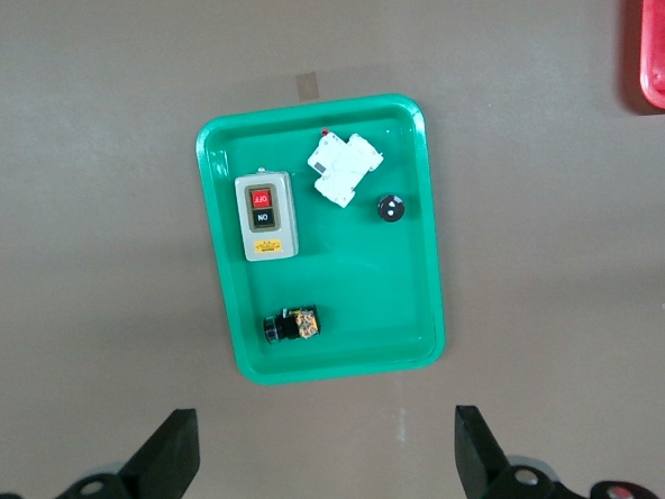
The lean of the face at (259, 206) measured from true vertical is 85 degrees.
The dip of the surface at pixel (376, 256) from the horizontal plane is 1 degree.
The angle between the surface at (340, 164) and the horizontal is 3 degrees.
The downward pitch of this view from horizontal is 78 degrees.
